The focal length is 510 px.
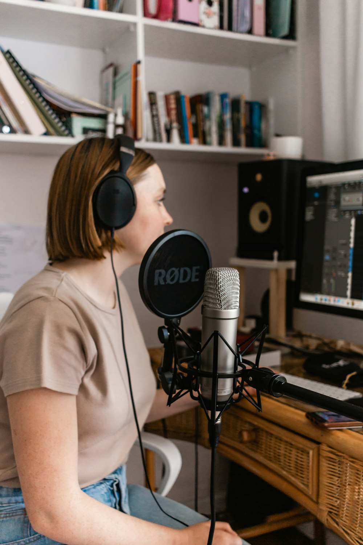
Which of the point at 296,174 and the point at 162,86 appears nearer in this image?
the point at 296,174

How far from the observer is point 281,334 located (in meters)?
1.68

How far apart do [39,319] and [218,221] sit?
1306 millimetres

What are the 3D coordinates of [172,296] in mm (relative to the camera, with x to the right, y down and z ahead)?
(-12, 32, 682)

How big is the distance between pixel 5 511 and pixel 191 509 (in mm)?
413

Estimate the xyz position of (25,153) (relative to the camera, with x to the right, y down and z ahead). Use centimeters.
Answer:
(-53, -40, 173)

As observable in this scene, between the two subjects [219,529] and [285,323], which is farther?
[285,323]

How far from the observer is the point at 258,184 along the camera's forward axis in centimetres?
168

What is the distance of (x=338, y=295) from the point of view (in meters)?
1.35

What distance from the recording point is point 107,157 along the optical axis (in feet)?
3.45

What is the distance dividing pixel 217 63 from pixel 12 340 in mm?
1544

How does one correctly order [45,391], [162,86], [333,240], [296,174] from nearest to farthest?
[45,391] < [333,240] < [296,174] < [162,86]

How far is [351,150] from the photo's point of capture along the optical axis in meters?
1.59

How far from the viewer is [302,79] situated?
6.08 ft

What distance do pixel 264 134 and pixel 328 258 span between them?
738 mm

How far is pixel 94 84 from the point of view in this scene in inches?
71.4

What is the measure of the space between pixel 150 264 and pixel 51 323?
333mm

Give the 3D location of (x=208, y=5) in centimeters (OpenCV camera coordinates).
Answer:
(9, -89, 170)

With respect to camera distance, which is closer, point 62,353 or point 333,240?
point 62,353

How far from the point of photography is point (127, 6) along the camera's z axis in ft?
5.25

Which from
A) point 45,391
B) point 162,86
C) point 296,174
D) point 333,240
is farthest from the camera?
point 162,86

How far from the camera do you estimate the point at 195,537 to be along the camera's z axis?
34.1 inches

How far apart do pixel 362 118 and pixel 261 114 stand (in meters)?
0.48
